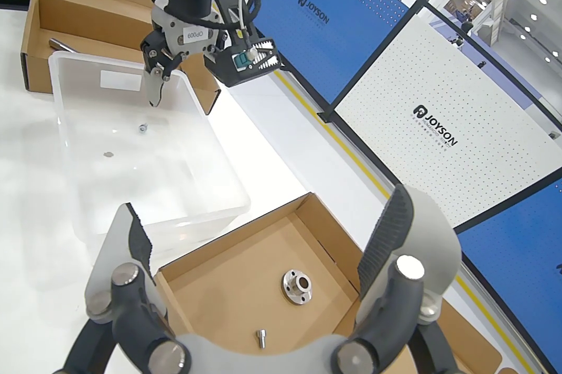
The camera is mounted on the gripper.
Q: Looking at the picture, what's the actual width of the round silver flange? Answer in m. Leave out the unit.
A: 0.046
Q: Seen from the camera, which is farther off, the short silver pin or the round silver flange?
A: round silver flange
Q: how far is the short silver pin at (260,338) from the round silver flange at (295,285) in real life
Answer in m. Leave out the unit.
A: 0.088
